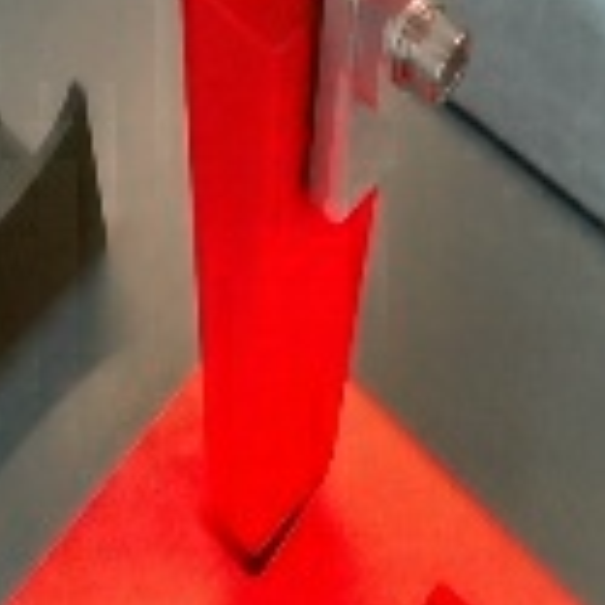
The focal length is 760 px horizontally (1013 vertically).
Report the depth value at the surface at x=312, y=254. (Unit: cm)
~16.8cm
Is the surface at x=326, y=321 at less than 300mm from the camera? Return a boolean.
true
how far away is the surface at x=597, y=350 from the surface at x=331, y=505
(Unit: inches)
~6.4in
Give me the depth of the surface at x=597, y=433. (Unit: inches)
~13.4in
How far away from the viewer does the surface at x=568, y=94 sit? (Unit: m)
~0.386m
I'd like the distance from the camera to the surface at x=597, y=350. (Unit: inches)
~14.1in
